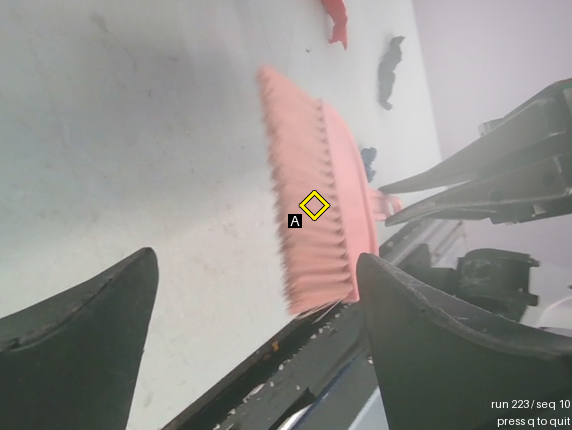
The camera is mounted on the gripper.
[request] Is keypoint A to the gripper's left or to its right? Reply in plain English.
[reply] Right, that's it.
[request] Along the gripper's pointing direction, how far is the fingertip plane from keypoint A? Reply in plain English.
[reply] Looks like 5.1 centimetres.
